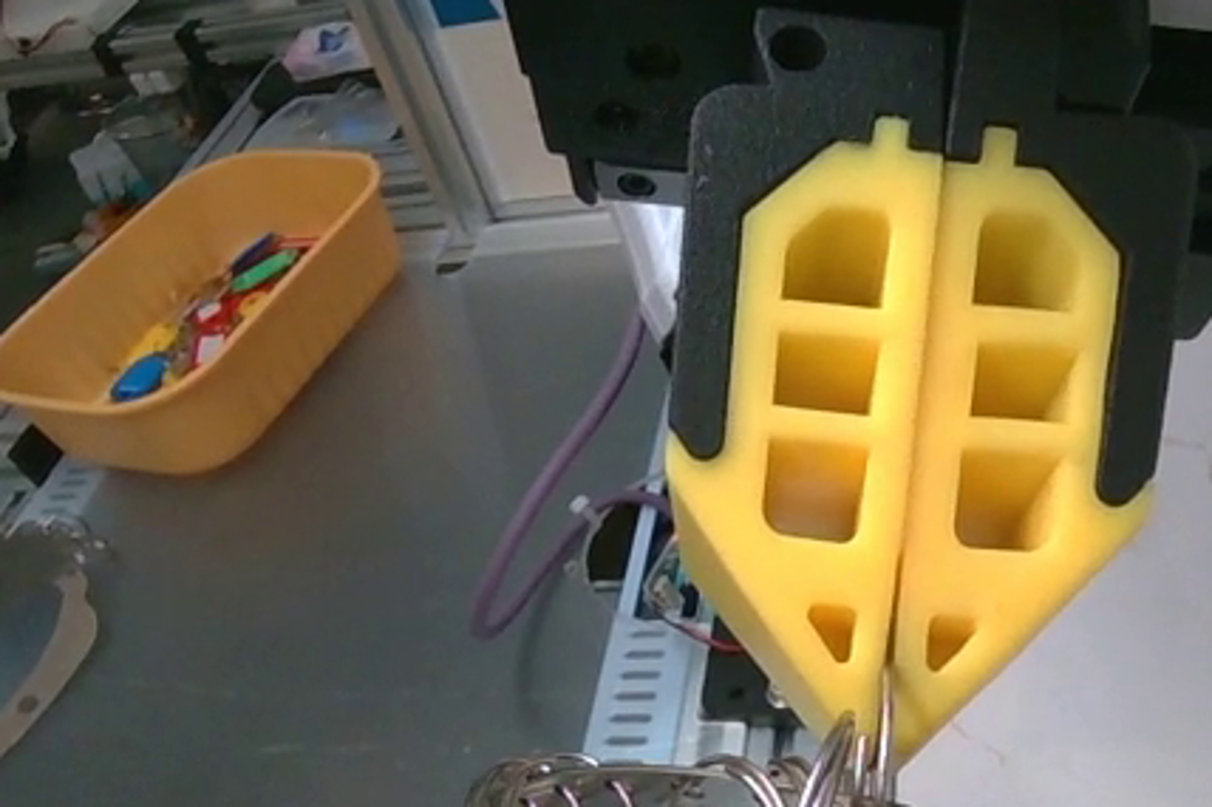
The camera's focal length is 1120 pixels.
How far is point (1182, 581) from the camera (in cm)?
46.7
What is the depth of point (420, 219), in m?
0.764
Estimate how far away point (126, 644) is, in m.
0.548
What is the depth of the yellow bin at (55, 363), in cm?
66.1
